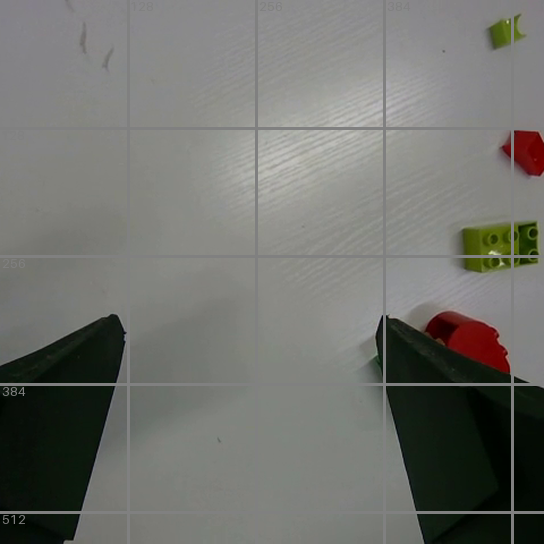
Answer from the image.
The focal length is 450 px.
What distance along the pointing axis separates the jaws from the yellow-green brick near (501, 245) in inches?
around 5.3 inches
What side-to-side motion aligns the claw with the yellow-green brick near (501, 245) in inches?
right: 6.9 inches
